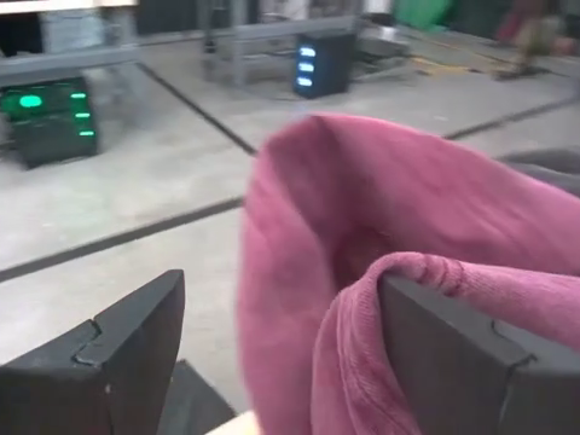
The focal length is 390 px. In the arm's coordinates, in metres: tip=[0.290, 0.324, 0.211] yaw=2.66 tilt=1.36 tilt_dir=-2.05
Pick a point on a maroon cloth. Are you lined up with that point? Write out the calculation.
Maroon cloth: at (370, 191)
Going straight down, the gripper lands at: (277, 425)
Gap right in the image ≈ 0.049 m
Gap up in the image ≈ 0.084 m
Image right, in the arm's axes = (cos(yaw), sin(yaw)) = (cos(2.66), sin(2.66)) = (-0.886, 0.463)
Image up, in the arm's axes = (-sin(yaw), cos(yaw)) = (-0.463, -0.886)
Move = gap right × image right + gap up × image up = 0.049 × (-0.886, 0.463) + 0.084 × (-0.463, -0.886) = (-0.082, -0.052) m
Target = tip + move = (0.290, 0.324) + (-0.082, -0.052) = (0.208, 0.272) m
Length of the move = √((-0.082)² + (-0.052)²) = 0.097 m
Lined up (within 0.02 m)? 0.097 ≥ 0.02, so no
